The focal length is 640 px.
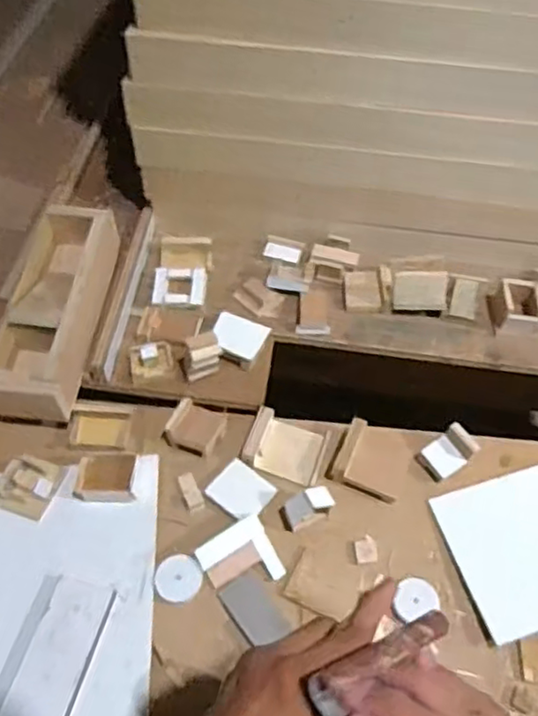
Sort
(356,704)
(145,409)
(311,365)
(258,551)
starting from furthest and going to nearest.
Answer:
(311,365)
(145,409)
(258,551)
(356,704)

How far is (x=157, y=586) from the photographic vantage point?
0.77 metres

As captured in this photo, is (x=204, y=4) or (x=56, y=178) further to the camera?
(x=56, y=178)

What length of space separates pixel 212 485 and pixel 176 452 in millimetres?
70

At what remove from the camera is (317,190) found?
1057mm

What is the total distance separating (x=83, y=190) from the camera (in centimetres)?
109.5

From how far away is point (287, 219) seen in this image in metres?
1.07

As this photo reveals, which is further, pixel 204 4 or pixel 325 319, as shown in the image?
pixel 325 319

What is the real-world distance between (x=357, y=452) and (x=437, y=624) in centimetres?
51.6

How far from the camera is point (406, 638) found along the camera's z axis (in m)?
0.33

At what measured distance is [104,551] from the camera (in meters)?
0.79

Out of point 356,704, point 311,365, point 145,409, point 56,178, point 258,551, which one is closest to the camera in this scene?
point 356,704

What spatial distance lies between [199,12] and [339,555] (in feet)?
2.40

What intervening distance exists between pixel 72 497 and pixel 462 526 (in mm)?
502

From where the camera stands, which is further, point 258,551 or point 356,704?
point 258,551

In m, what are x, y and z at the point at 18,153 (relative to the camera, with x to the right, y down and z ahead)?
(-0.469, -0.384, 1.201)

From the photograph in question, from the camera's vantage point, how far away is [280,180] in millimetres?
1038

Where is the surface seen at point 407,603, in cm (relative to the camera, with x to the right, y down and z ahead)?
(16.6, 29.4, 77.2)

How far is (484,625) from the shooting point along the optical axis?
0.77 m

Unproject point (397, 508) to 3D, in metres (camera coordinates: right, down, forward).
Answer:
(0.169, 0.198, 0.844)

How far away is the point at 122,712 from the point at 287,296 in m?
0.59

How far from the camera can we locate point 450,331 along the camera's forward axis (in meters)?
0.99

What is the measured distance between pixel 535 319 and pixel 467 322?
9.9cm
